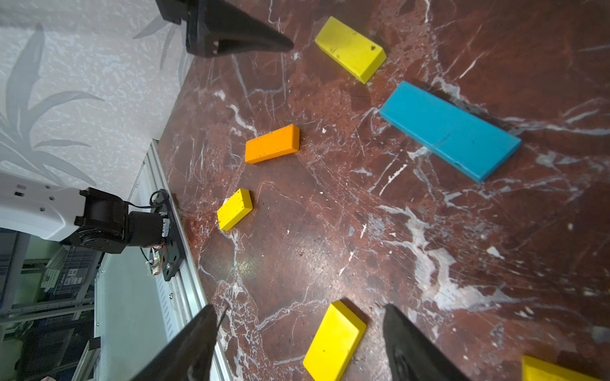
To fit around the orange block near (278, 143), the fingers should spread 3.2 cm.
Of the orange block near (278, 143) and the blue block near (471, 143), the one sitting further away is the orange block.
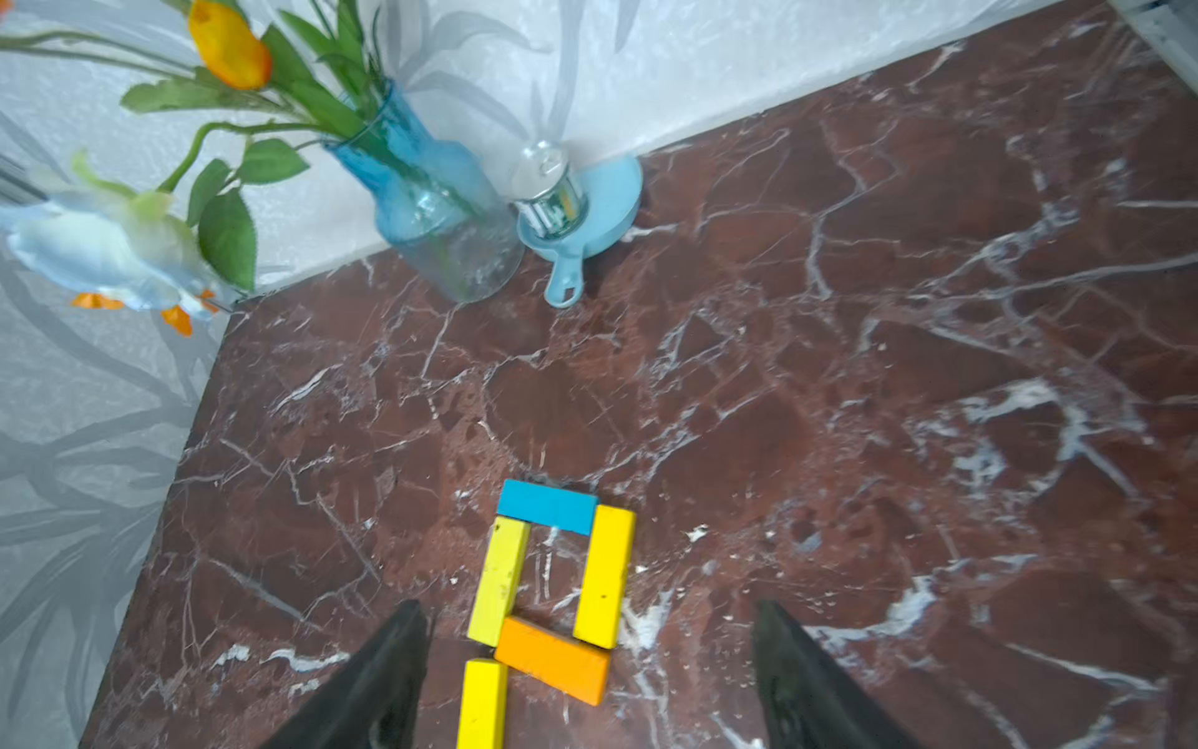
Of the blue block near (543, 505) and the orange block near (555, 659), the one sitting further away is the blue block.
